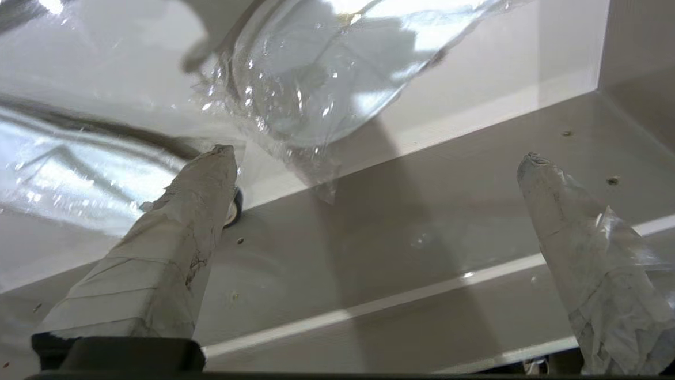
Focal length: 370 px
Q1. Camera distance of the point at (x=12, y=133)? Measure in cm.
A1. 29.0 cm

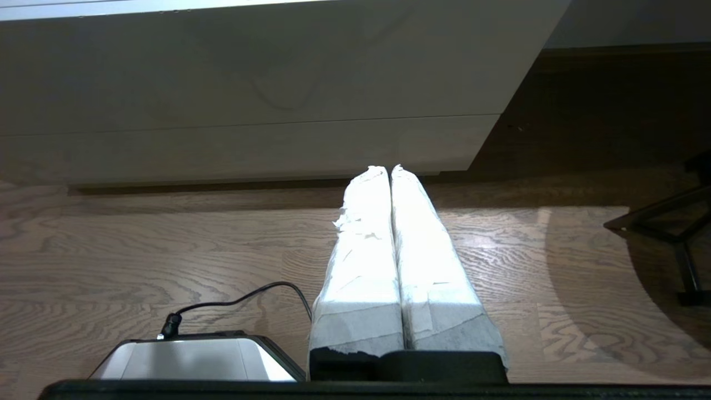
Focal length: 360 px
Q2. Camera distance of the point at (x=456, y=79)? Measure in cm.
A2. 49.9 cm

